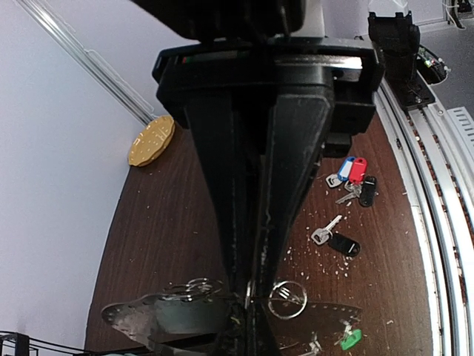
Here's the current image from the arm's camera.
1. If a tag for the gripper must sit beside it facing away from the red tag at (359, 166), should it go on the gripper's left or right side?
Left.
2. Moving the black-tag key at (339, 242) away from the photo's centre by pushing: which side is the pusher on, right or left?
Left.
